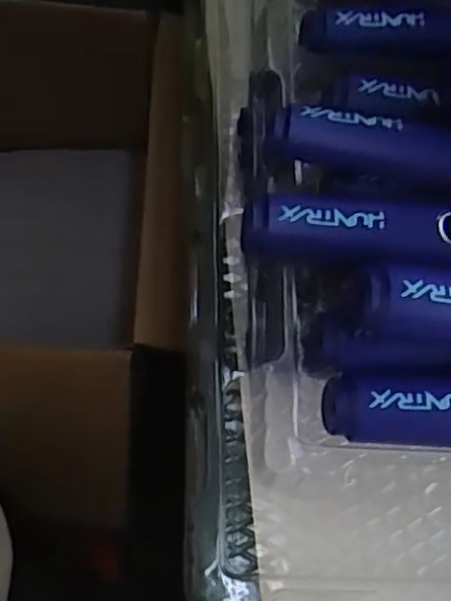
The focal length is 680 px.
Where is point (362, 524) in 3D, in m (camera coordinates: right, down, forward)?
(0.071, 0.118, 0.354)

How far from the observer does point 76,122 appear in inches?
31.84

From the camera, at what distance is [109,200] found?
0.786 m

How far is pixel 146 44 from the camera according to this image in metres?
0.706

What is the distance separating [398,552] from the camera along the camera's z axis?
348 millimetres

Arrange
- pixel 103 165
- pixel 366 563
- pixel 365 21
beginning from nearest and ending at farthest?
1. pixel 366 563
2. pixel 365 21
3. pixel 103 165

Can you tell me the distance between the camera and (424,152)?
33.9 cm

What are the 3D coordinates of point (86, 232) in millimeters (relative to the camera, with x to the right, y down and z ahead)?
(-158, -75, 770)

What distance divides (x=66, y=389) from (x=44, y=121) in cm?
41.2

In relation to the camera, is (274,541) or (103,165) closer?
(274,541)

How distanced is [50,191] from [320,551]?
58.3 cm

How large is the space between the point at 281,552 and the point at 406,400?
0.108 m

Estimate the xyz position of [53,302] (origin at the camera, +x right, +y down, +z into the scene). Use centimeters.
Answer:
(-18.7, 0.4, 73.5)

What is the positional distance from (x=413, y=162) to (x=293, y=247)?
2.97 inches

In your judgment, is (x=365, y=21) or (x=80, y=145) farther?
(x=80, y=145)

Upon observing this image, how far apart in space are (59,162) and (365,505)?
613mm

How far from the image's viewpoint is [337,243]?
0.317 metres

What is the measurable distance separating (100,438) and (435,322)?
0.998 ft

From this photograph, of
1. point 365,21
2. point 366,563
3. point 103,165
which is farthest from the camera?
point 103,165

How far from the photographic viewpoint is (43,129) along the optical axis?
82.0 centimetres

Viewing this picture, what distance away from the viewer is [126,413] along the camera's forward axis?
515 mm

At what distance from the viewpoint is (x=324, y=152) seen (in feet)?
1.118
